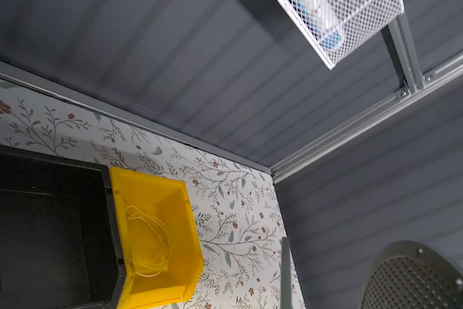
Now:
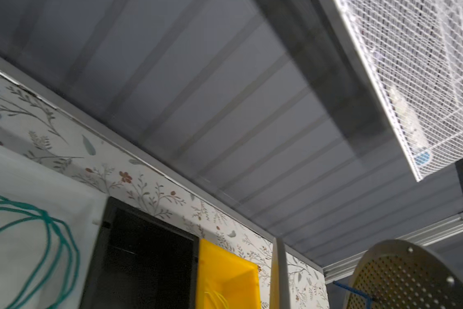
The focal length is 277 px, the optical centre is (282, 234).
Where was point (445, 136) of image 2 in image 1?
[354, 8]
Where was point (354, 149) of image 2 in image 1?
[269, 32]
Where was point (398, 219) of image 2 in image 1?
[335, 107]
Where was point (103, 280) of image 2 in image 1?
[14, 227]
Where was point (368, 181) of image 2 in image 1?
[295, 69]
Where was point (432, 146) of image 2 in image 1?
[342, 22]
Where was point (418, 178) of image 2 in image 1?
[330, 66]
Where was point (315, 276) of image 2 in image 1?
[260, 178]
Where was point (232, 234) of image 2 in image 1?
[157, 151]
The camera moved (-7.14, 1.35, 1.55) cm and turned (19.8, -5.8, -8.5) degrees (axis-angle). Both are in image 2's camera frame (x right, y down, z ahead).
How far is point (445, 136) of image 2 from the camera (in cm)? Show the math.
In image 1: (354, 8)
Lens distortion: small, but non-square pixels can throw off triangulation
Depth ~ 37.6 cm
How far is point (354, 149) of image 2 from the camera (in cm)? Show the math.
In image 1: (269, 32)
Lens distortion: small, but non-square pixels can throw off triangulation
Depth ~ 52.4 cm
